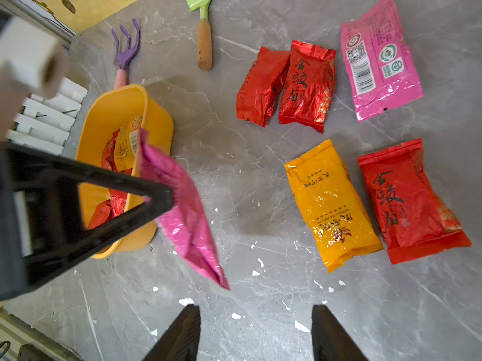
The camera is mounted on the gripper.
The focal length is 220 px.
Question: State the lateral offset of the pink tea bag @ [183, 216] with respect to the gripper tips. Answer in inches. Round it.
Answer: left 2 in

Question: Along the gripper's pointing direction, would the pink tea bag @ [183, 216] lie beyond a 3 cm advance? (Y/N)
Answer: Y

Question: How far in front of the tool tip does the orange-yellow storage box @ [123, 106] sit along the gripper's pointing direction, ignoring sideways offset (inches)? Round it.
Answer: 13 in

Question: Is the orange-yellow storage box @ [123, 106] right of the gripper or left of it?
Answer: left

